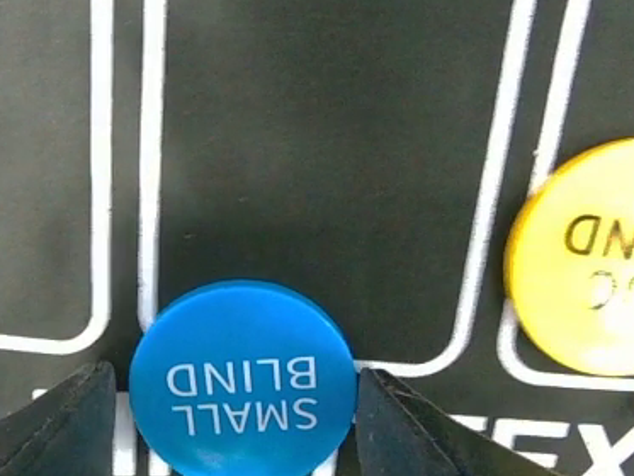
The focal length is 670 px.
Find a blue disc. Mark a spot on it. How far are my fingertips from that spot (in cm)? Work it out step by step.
Where the fingertips would meet: at (234, 381), depth ≈ 14.9 cm
Blue disc: at (242, 368), depth ≈ 14.0 cm
Ahead = object depth − fingertip depth = 14.0 − 14.9 = -0.9 cm
Right of the fingertips ≈ 0.2 cm
Down from the fingertips ≈ -0.4 cm
Distance = √(ahead² + right² + down²) = √((-0.9)² + 0.2² + (-0.4)²) = 1.0 cm
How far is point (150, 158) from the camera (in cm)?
13.4
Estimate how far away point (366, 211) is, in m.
0.14
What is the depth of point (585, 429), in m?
0.15
